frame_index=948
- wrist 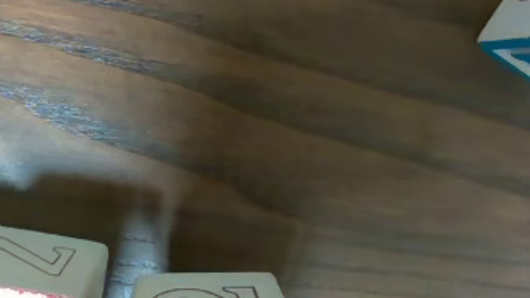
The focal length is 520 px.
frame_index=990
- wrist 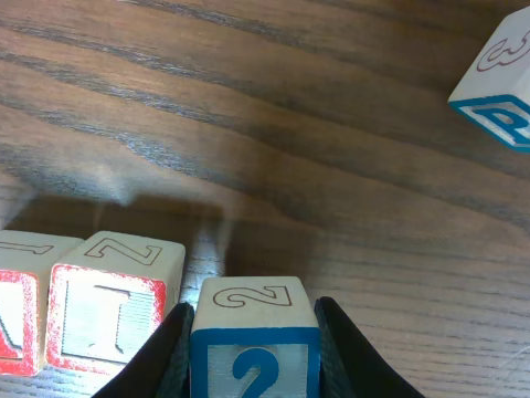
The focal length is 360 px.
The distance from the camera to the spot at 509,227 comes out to 12.6 centimeters.
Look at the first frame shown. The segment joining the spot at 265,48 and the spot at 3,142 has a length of 6.3 centimeters.
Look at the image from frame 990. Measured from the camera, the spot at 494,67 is 10.1 centimeters away.
